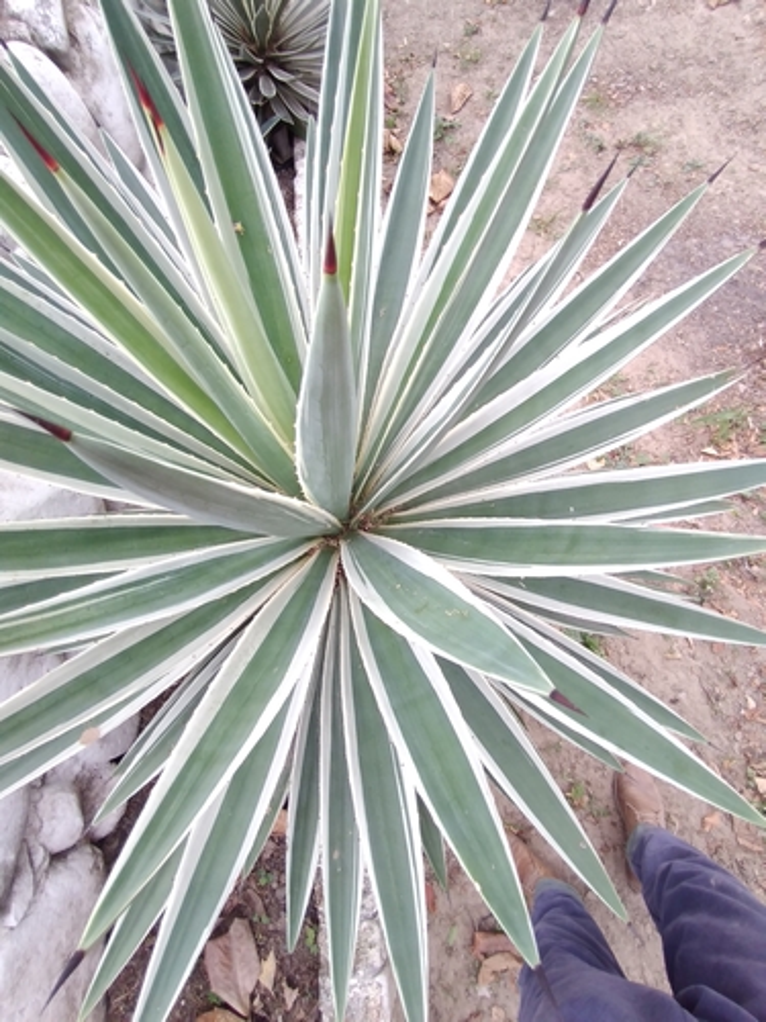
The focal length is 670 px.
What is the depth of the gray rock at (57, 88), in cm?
181.5
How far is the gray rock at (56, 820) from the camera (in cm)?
140.6
